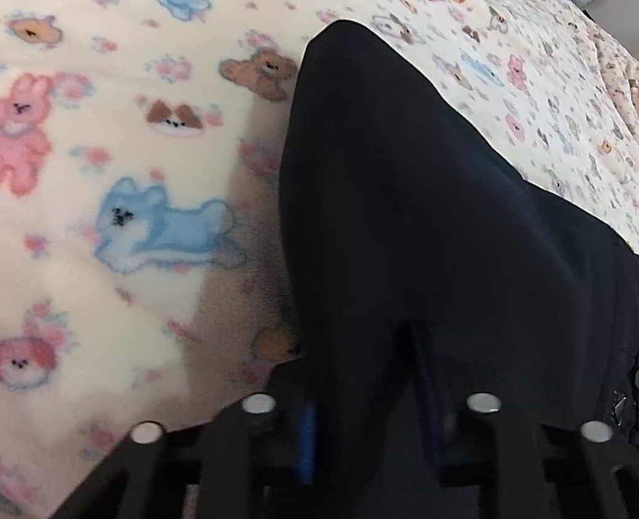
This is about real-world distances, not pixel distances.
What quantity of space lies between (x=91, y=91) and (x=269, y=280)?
0.326ft

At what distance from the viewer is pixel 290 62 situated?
0.168 meters

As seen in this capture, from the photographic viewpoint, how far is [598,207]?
332 mm

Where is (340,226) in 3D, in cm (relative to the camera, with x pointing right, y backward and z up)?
(0.7, -11.9, 1.0)

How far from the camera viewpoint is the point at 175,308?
11.4cm

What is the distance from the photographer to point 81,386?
9.1 centimetres

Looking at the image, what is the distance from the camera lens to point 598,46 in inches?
27.43

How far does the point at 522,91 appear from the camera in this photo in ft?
0.974

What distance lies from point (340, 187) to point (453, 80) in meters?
0.178

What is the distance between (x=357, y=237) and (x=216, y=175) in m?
0.055

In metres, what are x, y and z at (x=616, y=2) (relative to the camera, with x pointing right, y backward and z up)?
(1.425, -1.082, 1.287)

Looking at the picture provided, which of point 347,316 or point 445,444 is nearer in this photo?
point 445,444

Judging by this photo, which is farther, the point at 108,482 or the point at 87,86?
the point at 87,86

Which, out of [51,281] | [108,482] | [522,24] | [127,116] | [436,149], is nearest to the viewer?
[108,482]

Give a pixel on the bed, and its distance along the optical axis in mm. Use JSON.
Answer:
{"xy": [67, 146], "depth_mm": 102}

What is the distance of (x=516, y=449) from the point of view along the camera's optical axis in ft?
0.189

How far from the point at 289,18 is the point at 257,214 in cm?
12.4

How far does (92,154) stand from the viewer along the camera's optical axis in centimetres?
10.6
